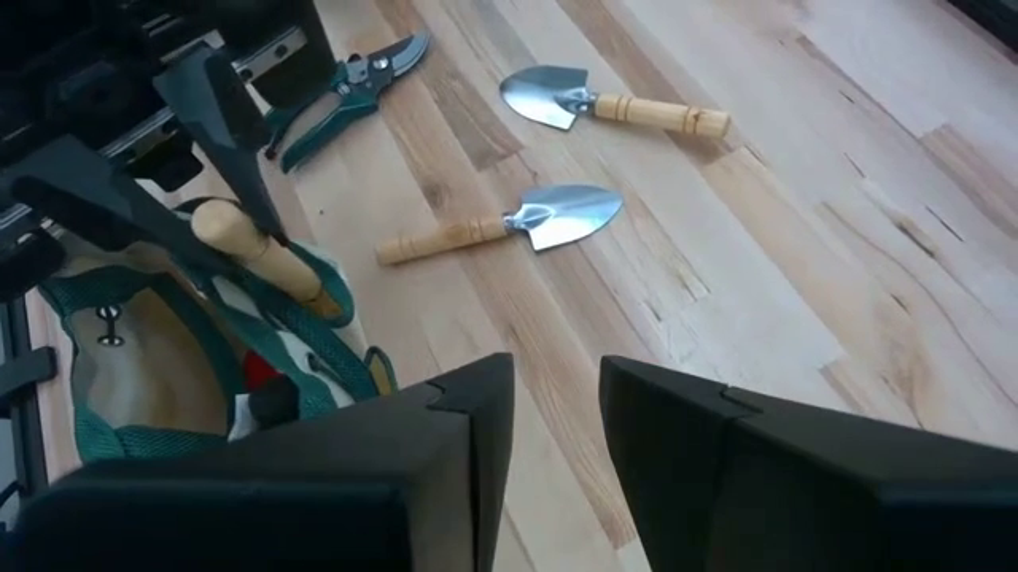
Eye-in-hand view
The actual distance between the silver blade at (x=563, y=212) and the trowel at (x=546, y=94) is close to 10.4 cm.
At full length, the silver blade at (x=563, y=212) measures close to 7.8 cm.
